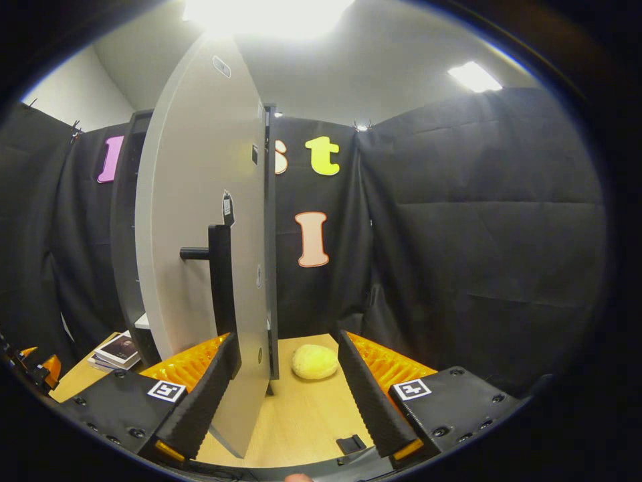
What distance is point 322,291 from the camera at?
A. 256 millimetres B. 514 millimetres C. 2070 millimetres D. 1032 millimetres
D.
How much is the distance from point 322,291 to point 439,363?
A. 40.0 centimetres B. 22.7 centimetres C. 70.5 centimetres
C.
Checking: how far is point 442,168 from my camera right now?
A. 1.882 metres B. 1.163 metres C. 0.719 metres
C.
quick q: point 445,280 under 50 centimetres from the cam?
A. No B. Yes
A.
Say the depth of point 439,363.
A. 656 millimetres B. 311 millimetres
A.
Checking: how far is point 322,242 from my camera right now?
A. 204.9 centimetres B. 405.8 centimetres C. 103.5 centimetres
C.
